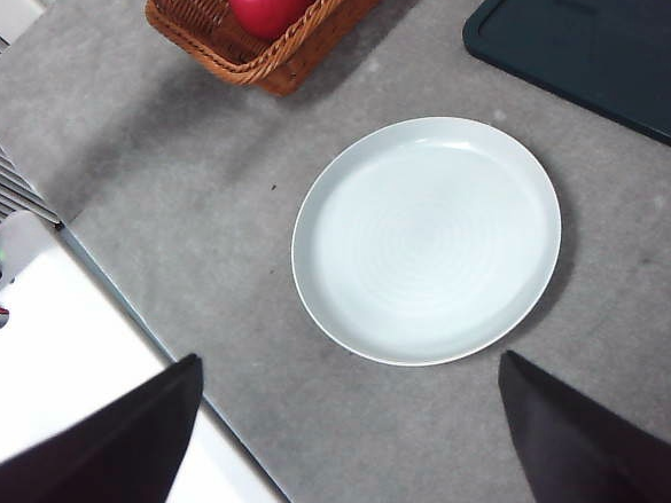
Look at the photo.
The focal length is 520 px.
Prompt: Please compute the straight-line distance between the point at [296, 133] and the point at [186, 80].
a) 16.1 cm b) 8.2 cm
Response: a

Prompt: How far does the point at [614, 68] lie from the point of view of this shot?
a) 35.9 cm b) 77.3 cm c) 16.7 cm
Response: a

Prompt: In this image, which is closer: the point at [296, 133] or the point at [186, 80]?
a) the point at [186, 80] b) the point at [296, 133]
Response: b

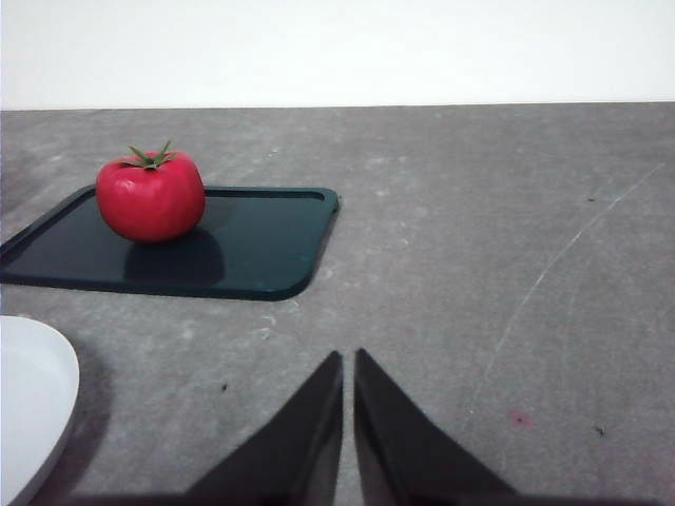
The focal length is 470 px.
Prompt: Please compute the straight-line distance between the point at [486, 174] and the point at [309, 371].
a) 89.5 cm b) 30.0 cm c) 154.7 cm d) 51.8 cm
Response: b

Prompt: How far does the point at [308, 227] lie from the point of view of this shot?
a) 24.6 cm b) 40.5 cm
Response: b

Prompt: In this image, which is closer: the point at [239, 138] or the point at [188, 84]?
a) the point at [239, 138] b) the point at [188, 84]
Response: a

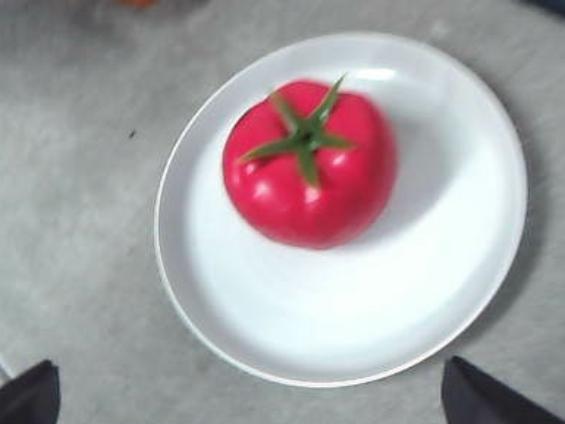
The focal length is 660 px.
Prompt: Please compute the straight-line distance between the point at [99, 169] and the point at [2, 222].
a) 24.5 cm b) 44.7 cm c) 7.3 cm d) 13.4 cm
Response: c

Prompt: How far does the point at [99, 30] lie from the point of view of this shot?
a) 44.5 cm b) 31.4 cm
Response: a

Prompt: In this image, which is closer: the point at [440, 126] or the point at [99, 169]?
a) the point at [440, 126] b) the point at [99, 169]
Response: a

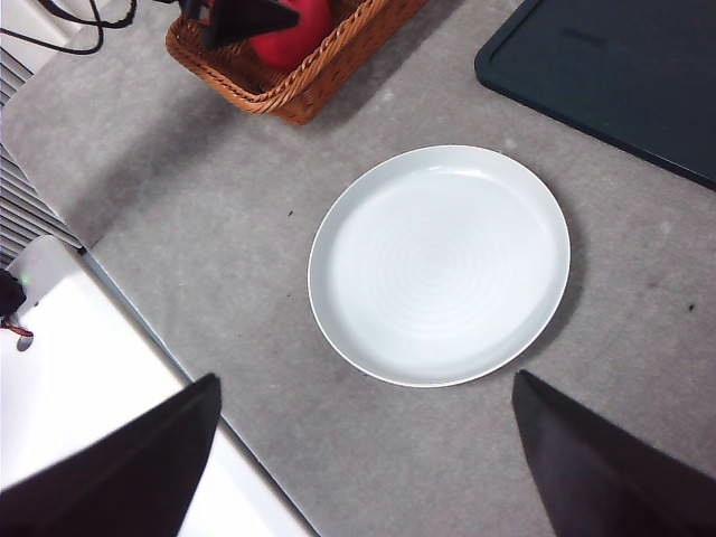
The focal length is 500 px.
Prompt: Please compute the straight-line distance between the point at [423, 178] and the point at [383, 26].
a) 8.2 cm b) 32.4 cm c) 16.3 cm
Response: c

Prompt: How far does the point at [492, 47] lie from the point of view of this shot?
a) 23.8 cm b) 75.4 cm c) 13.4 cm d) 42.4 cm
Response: d

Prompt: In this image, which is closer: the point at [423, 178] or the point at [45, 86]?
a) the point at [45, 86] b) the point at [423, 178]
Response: b

